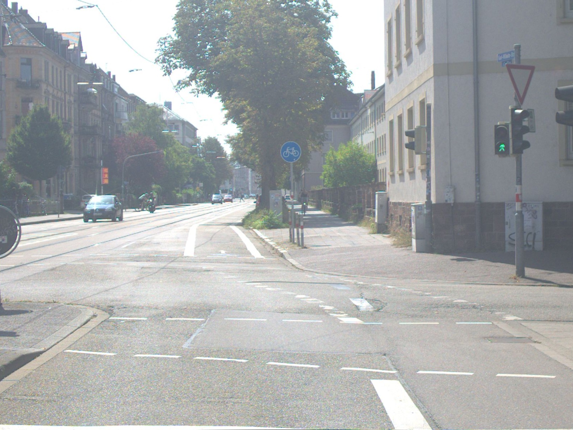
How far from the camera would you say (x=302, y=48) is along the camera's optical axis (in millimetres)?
56510

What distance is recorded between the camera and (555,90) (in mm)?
26056

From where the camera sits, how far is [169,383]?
9.82 m

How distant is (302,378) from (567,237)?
16.7m

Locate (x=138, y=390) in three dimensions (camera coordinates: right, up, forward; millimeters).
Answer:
(-1160, -1363, 9650)

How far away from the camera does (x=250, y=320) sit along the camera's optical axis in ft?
48.2

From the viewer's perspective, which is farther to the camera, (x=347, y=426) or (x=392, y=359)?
(x=392, y=359)

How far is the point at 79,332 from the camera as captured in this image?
13.3 meters

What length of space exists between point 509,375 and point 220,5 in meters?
54.7

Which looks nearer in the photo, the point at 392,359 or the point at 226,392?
the point at 226,392

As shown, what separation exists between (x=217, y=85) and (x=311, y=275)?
47924 mm

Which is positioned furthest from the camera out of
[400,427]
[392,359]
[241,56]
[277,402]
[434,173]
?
[241,56]

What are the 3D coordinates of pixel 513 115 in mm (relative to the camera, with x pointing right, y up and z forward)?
(4894, 2130, 26420)

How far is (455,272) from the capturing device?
23511mm

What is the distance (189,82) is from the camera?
68792 millimetres

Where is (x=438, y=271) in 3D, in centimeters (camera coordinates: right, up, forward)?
(296, -109, 2382)

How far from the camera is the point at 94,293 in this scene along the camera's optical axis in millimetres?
18090

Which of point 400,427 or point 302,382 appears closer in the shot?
point 400,427

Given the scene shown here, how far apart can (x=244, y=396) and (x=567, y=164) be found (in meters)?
18.0

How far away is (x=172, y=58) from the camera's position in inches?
2536

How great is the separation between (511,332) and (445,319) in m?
1.60

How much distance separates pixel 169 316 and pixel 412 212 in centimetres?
1973

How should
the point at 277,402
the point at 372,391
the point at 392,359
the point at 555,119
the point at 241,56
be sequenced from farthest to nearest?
the point at 241,56
the point at 555,119
the point at 392,359
the point at 372,391
the point at 277,402
